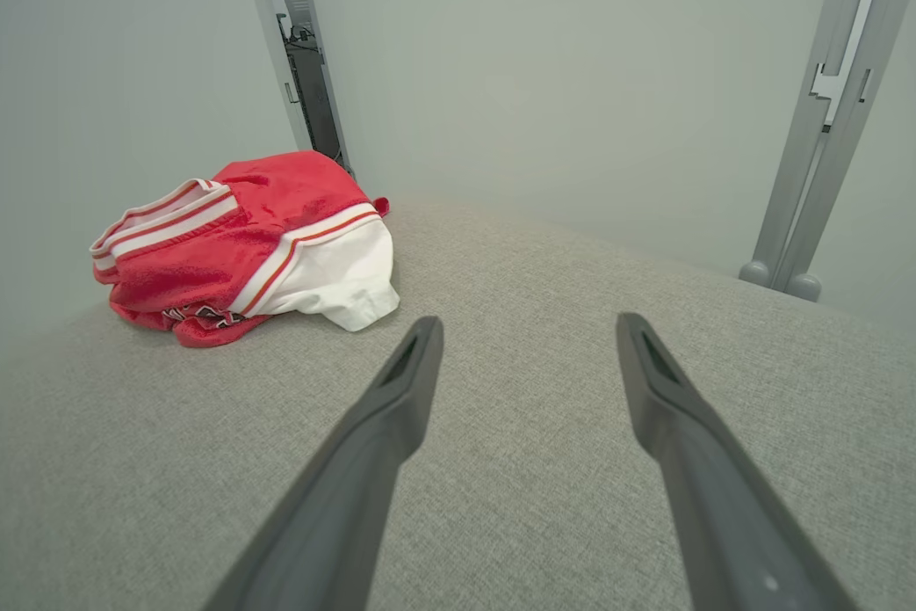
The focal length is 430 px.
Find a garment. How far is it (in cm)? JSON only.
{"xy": [241, 243], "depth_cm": 29.8}
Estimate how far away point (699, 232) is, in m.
0.661
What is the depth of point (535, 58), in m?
0.699
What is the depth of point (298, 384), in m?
0.260
